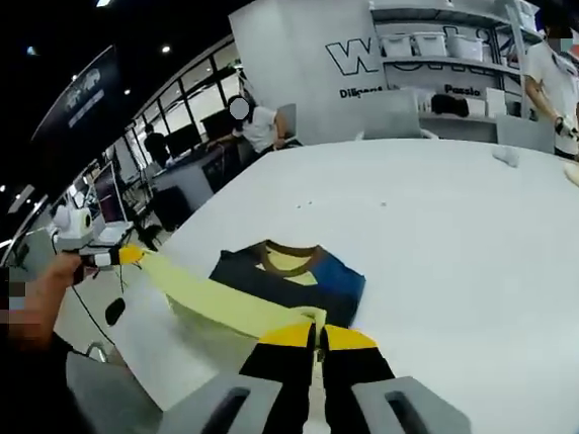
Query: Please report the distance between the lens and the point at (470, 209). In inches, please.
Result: Its depth is about 14 inches.
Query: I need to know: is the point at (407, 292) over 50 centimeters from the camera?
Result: no
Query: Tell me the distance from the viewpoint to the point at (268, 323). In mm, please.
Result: I'd say 146 millimeters.
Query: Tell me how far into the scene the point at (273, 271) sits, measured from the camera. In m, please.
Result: It's roughly 0.41 meters from the lens.
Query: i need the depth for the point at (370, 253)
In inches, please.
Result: The depth is 15 inches.
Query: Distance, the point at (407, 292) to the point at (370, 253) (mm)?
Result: About 112 millimeters.
